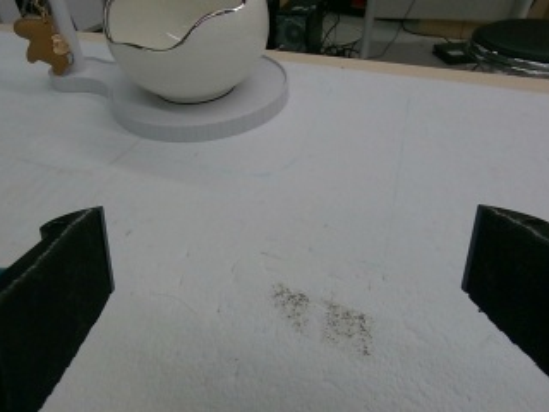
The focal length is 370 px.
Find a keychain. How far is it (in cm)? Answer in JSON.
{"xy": [48, 48], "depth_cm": 35.8}
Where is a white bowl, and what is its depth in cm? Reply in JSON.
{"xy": [184, 43], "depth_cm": 25.8}
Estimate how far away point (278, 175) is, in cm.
26.3
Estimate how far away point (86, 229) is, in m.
0.079
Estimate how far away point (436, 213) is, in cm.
22.8
